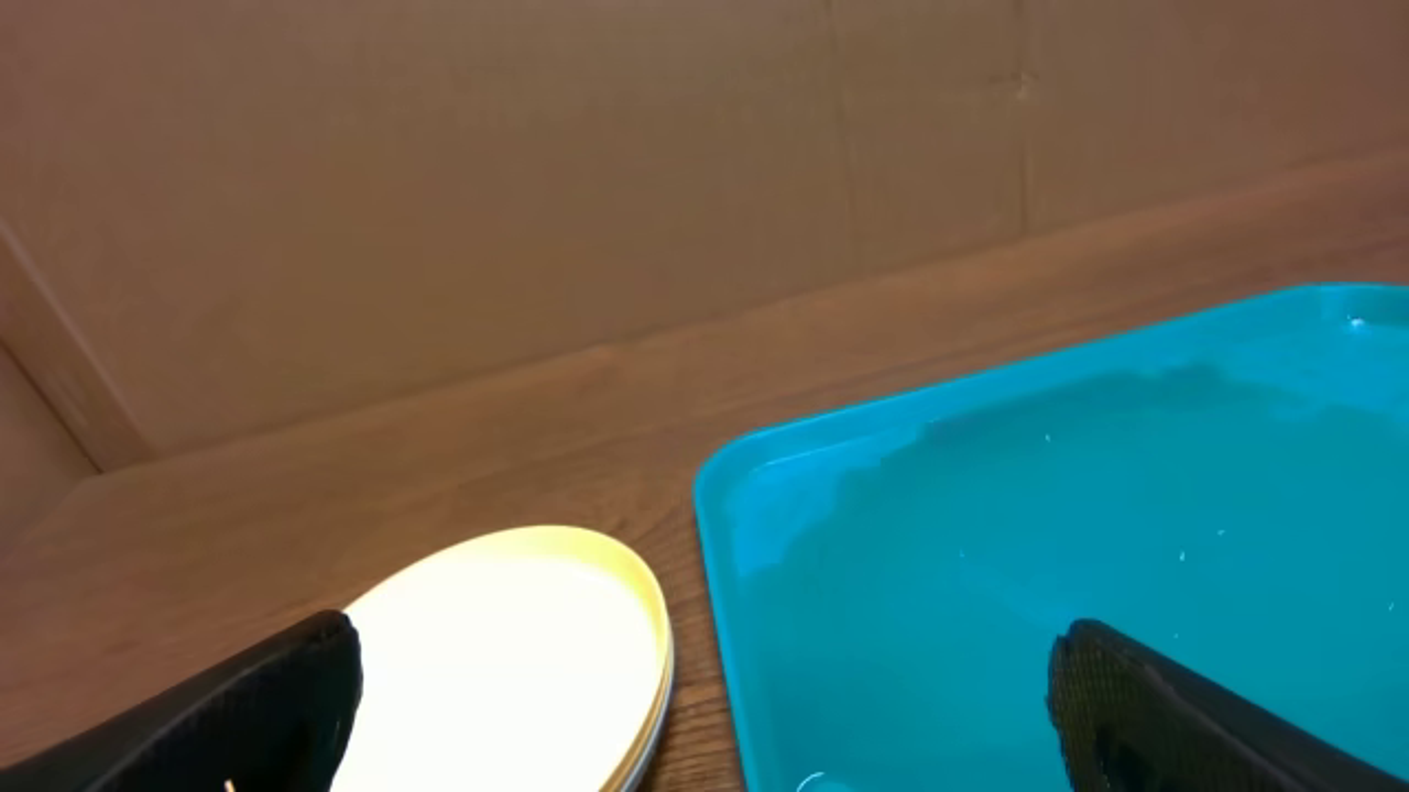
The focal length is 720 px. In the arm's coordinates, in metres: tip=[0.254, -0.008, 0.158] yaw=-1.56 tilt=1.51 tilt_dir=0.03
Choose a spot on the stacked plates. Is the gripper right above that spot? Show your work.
Stacked plates: at (518, 639)
Spot straight below the gripper: below the picture
Offset right in the picture ~ -0.123 m
Offset up in the picture ~ 0.162 m
Picture right, in the arm's axes = (cos(yaw), sin(yaw)) = (cos(-1.56), sin(-1.56)) = (0.011, -1.000)
Picture up, in the arm's axes = (-sin(yaw), cos(yaw)) = (1.000, 0.011)
Move = offset right * picture right + offset up * picture up = -0.123 * (0.011, -1.000) + 0.162 * (1.000, 0.011) = (0.161, 0.125) m
Target = tip + move = (0.254, -0.008) + (0.161, 0.125) = (0.415, 0.117) m
Length of the move = sqrt(0.161**2 + 0.125**2) = 0.204 m
Lined up (within 0.02 m)? 0.204 >= 0.02, so no
